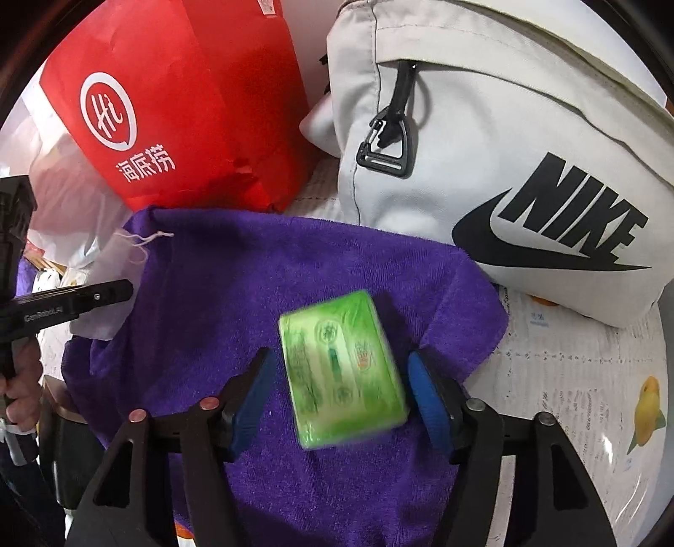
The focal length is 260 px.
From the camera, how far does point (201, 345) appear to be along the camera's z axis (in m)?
0.165

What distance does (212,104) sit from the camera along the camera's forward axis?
0.367 ft

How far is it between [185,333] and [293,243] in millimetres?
109

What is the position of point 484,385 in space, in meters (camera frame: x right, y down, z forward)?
(0.085, 0.058, 0.130)

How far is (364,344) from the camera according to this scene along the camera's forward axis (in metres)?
0.127

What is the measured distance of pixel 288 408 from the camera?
0.456ft

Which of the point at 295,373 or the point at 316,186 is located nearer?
the point at 295,373

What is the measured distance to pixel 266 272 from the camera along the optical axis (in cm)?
18.3

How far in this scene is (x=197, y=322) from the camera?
0.174 m

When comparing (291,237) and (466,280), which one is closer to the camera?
(466,280)

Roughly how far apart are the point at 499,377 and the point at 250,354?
6.22 inches

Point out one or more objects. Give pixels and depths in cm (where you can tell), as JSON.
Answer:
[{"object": "purple towel", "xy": [253, 274], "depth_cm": 18.5}, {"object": "fruit-print tablecloth", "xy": [590, 379]}, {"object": "grey Nike bag", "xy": [506, 147], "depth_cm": 8.8}, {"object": "pouch", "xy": [110, 257]}, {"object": "green tissue pack", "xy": [341, 370], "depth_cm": 12.1}]

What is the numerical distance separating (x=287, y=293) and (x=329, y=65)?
15.6 cm

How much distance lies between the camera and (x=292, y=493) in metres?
0.112

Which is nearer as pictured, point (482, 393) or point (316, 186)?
point (482, 393)

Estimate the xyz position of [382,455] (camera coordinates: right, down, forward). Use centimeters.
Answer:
(2.2, 9.0, 11.6)

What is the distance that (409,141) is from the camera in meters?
0.113

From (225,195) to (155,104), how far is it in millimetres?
95
